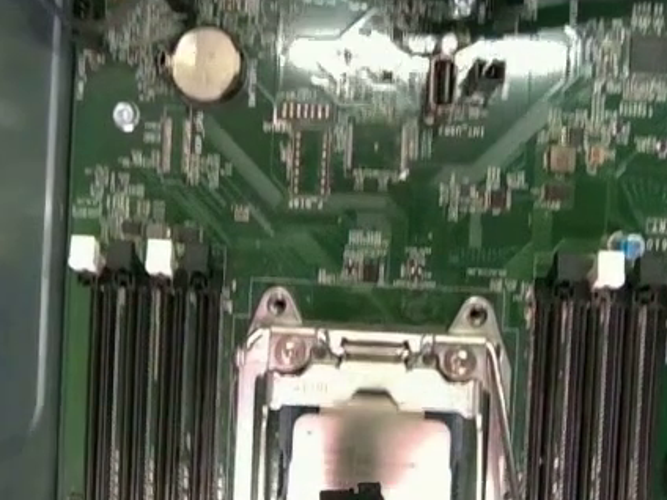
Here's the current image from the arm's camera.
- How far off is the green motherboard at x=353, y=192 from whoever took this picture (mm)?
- approx. 176 mm
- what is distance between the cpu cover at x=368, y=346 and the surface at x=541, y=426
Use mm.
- approx. 52 mm
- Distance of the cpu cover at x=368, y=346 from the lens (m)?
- approx. 0.170 m
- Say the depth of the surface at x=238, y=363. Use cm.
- approx. 17.5 cm
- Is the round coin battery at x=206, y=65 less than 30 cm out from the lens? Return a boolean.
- true
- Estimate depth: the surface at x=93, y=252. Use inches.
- approx. 6.3 in
